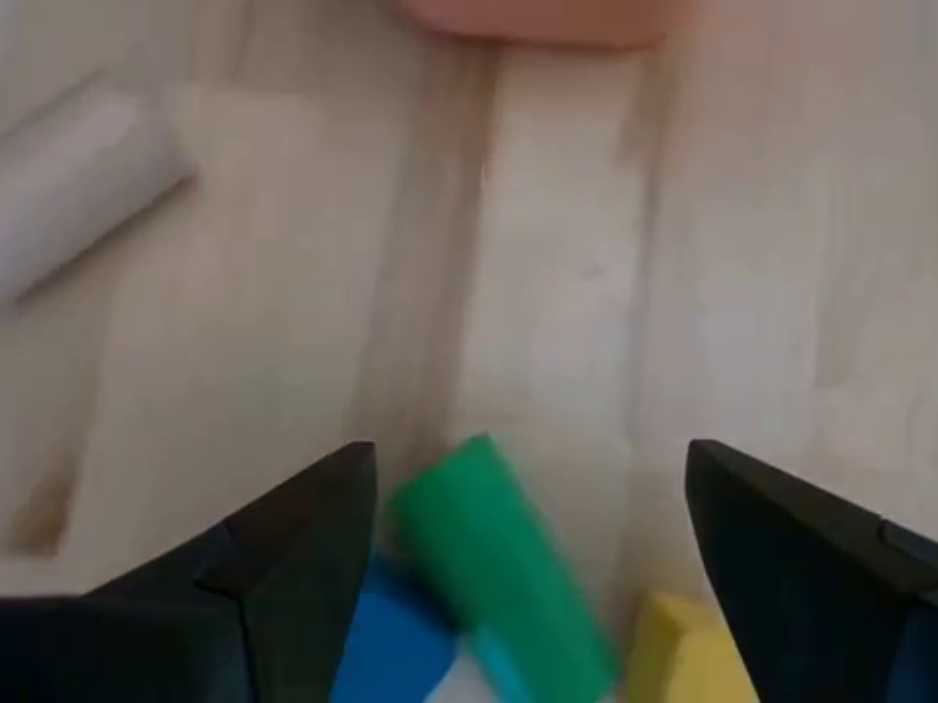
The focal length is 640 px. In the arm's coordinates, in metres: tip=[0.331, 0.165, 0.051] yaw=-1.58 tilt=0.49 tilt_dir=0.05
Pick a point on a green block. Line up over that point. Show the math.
Green block: pixel (499, 557)
Going straight down, the gripper lands at: (523, 453)
Offset right in the picture ≈ -0.007 m
Offset up in the picture ≈ -0.021 m
Picture right, in the arm's axes = (cos(yaw), sin(yaw)) = (cos(-1.58), sin(-1.58)) = (-0.009, -1.000)
Picture up, in the arm's axes = (-sin(yaw), cos(yaw)) = (1.000, -0.009)
Move = offset right × picture right + offset up × picture up = -0.007 × (-0.009, -1.000) + (-0.021) × (1.000, -0.009) = (-0.021, 0.007) m
Target = tip + move = (0.331, 0.165) + (-0.021, 0.007) = (0.310, 0.172) m
Distance to move = √((-0.021)² + 0.007²) = 0.022 m
Lined up to begin with (within 0.02 m)? 0.022 ≥ 0.02, so no
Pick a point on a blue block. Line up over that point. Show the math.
Blue block: pixel (395, 629)
Going straight down, the gripper lands at: (523, 453)
Offset right in the picture ≈ -0.028 m
Offset up in the picture ≈ -0.035 m
Picture right, in the arm's axes = (cos(yaw), sin(yaw)) = (cos(-1.58), sin(-1.58)) = (-0.009, -1.000)
Picture up, in the arm's axes = (-sin(yaw), cos(yaw)) = (1.000, -0.009)
Move = offset right × picture right + offset up × picture up = -0.028 × (-0.009, -1.000) + (-0.035) × (1.000, -0.009) = (-0.035, 0.028) m
Target = tip + move = (0.331, 0.165) + (-0.035, 0.028) = (0.296, 0.193) m
Distance to move = √((-0.035)² + 0.028²) = 0.045 m
Lined up to begin with (within 0.02 m)? 0.045 ≥ 0.02, so no
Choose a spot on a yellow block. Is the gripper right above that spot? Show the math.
Yellow block: pixel (686, 647)
Going straight down, the gripper lands at: (523, 453)
Offset right in the picture ≈ 0.034 m
Offset up in the picture ≈ -0.043 m
Picture right, in the arm's axes = (cos(yaw), sin(yaw)) = (cos(-1.58), sin(-1.58)) = (-0.009, -1.000)
Picture up, in the arm's axes = (-sin(yaw), cos(yaw)) = (1.000, -0.009)
Move = offset right × picture right + offset up × picture up = 0.034 × (-0.009, -1.000) + (-0.043) × (1.000, -0.009) = (-0.043, -0.034) m
Target = tip + move = (0.331, 0.165) + (-0.043, -0.034) = (0.288, 0.131) m
Distance to move = √((-0.043)² + (-0.034)²) = 0.055 m
Lined up (within 0.02 m)? 0.055 ≥ 0.02, so no
